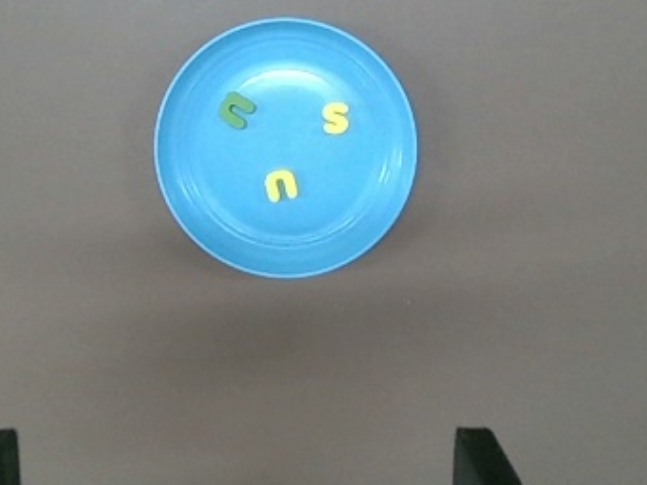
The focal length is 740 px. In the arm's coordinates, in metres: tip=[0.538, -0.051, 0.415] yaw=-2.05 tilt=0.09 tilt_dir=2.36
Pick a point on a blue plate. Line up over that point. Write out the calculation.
Blue plate: at (286, 139)
Going straight down, the gripper lands at: (286, 153)
Error right in the image ≈ 0.000 m
Error up in the image ≈ 0.010 m
Image right, in the arm's axes = (cos(yaw), sin(yaw)) = (cos(-2.05), sin(-2.05)) = (-0.461, -0.887)
Image up, in the arm's axes = (-sin(yaw), cos(yaw)) = (0.887, -0.461)
Move = error right × image right + error up × image up = 0.000 × (-0.461, -0.887) + 0.010 × (0.887, -0.461) = (0.009, -0.005) m
Target = tip + move = (0.538, -0.051) + (0.009, -0.005) = (0.547, -0.056) m
Length of the move = √(0.009² + (-0.005)²) = 0.010 m
Lined up to begin with (within 0.02 m)? 0.010 < 0.02, so yes
